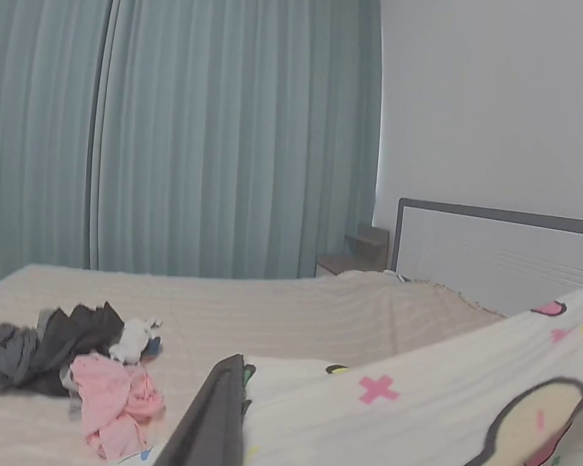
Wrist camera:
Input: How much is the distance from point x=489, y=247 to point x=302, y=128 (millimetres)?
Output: About 1196 millimetres apart.
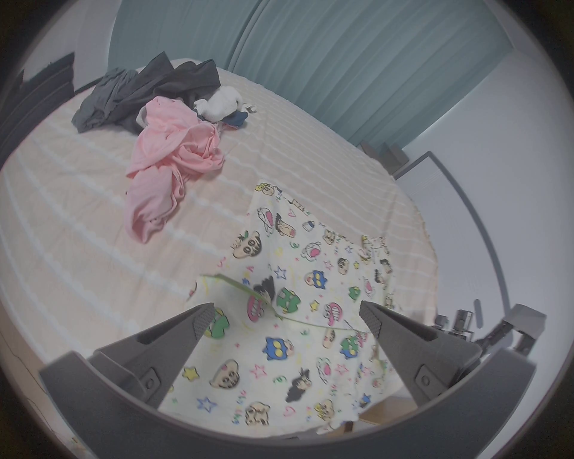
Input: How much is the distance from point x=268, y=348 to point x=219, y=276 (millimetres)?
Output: About 138 millimetres apart.
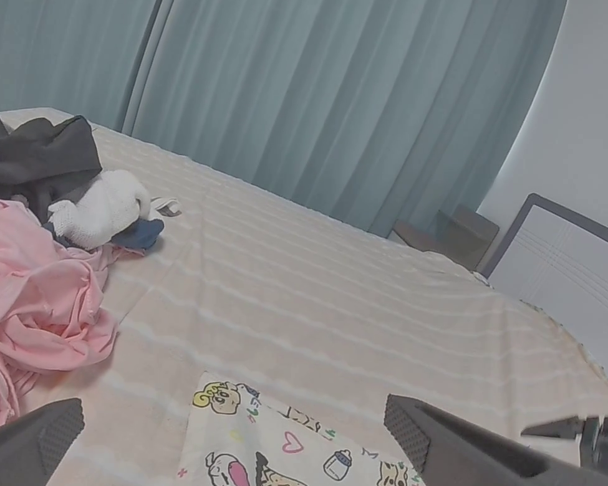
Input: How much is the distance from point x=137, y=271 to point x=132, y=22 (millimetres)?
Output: About 1275 millimetres apart.
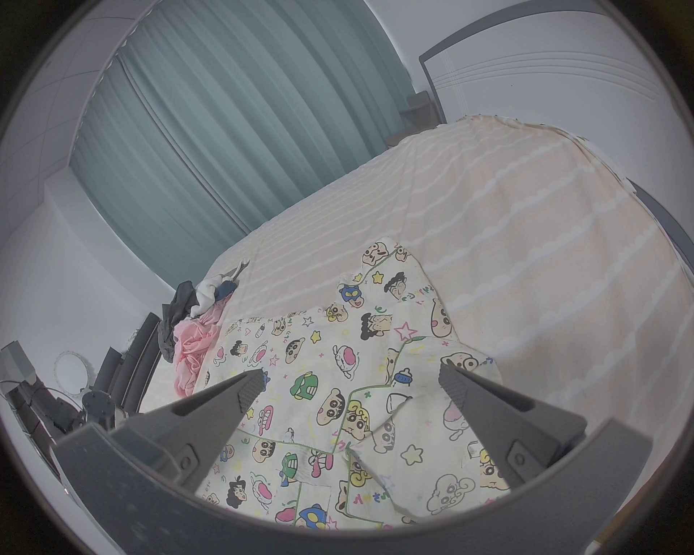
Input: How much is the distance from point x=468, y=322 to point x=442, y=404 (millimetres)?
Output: About 104 millimetres apart.
